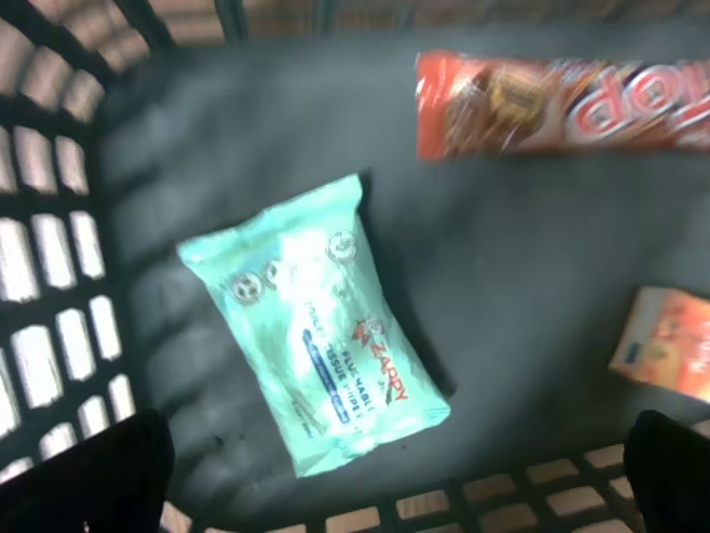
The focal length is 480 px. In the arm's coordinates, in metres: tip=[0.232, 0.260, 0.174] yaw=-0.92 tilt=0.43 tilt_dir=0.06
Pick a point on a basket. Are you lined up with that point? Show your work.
Basket: pixel (34, 345)
Going straight down, the gripper lands at: (325, 314)
Gap right in the image ≈ -0.100 m
Gap up in the image ≈ 0.001 m
Image right, in the arm's axes = (cos(yaw), sin(yaw)) = (cos(-0.92), sin(-0.92)) = (0.606, -0.796)
Image up, in the arm's axes = (-sin(yaw), cos(yaw)) = (0.796, 0.606)
Move = gap right × image right + gap up × image up = -0.100 × (0.606, -0.796) + 0.001 × (0.796, 0.606) = (-0.060, 0.080) m
Goal = tip + move = (0.232, 0.260) + (-0.060, 0.080) = (0.172, 0.340) m
Length of the move = √((-0.060)² + 0.080²) = 0.100 m
Lined up (within 0.02 m)? 0.100 ≥ 0.02, so no
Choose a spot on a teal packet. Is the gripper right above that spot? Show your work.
Teal packet: pixel (284, 268)
Going straight down, the gripper lands at: (325, 314)
Gap right in the image ≈ -0.018 m
Gap up in the image ≈ 0.021 m
Image right, in the arm's axes = (cos(yaw), sin(yaw)) = (cos(-0.92), sin(-0.92)) = (0.606, -0.796)
Image up, in the arm's axes = (-sin(yaw), cos(yaw)) = (0.796, 0.606)
Move = gap right × image right + gap up × image up = -0.018 × (0.606, -0.796) + 0.021 × (0.796, 0.606) = (0.006, 0.027) m
Goal = tip + move = (0.232, 0.260) + (0.006, 0.027) = (0.238, 0.287) m
Length of the move = √(0.006² + 0.027²) = 0.028 m
Lined up (within 0.02 m)? 0.028 ≥ 0.02, so no
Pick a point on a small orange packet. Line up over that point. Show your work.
Small orange packet: pixel (690, 350)
Going straight down, the gripper lands at: (325, 314)
Gap right in the image ≈ 0.194 m
Gap up in the image ≈ -0.026 m
Image right, in the arm's axes = (cos(yaw), sin(yaw)) = (cos(-0.92), sin(-0.92)) = (0.606, -0.796)
Image up, in the arm's axes = (-sin(yaw), cos(yaw)) = (0.796, 0.606)
Move = gap right × image right + gap up × image up = 0.194 × (0.606, -0.796) + (-0.026) × (0.796, 0.606) = (0.097, -0.170) m
Goal = tip + move = (0.232, 0.260) + (0.097, -0.170) = (0.329, 0.090) m
Length of the move = √(0.097² + (-0.170)²) = 0.196 m
Lined up already (within 0.02 m)? 0.196 ≥ 0.02, so no
